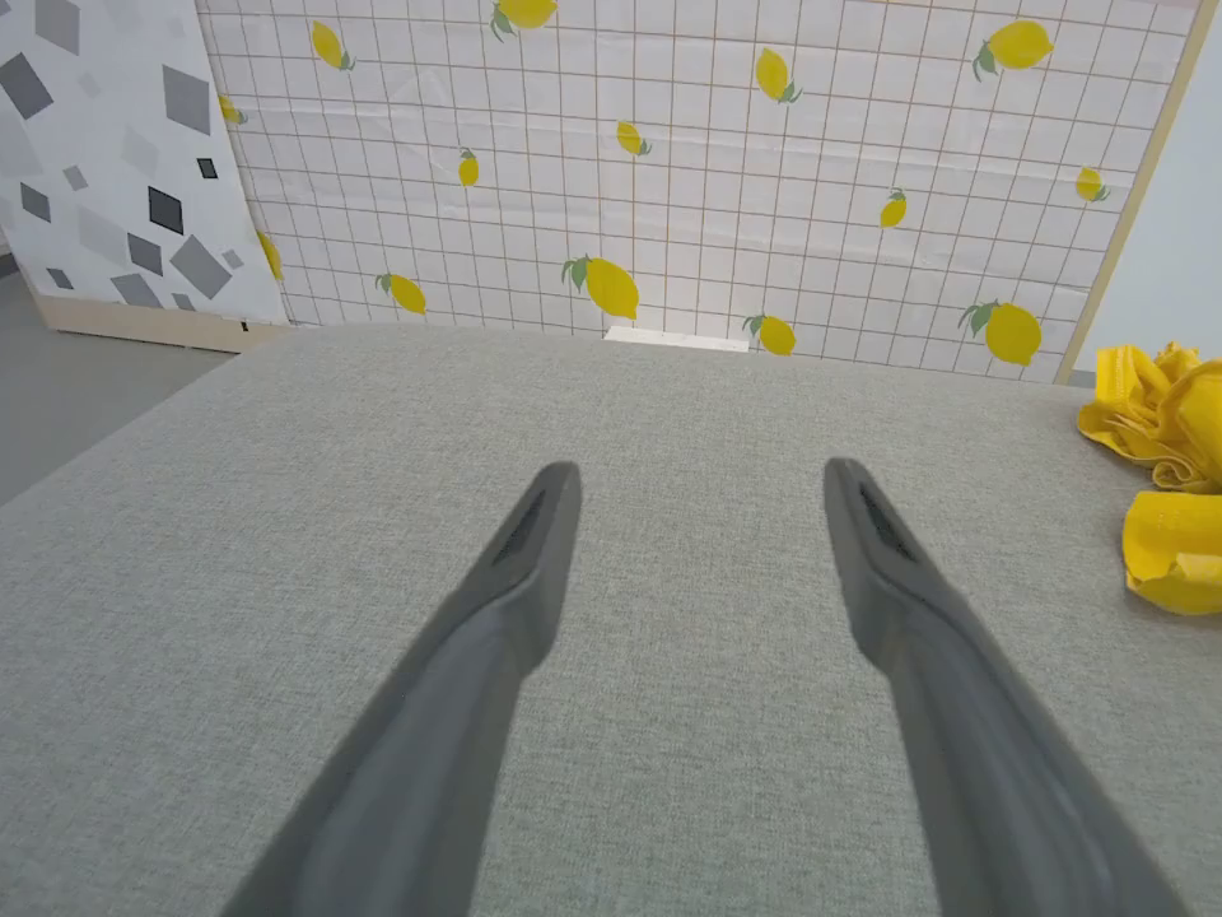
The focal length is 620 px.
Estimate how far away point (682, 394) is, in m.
0.363
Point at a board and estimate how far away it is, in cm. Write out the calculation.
Location: (696, 167)
Endpoints: (246, 190), (1144, 190)
Apparent size = 1144 - 246 = 898 px
Real size ~ 123.9 cm
Depth = focal length * real size / apparent size = 620 * 123.9 / 898 = 85.5 cm
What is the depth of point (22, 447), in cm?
85.7
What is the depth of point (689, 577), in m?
0.239
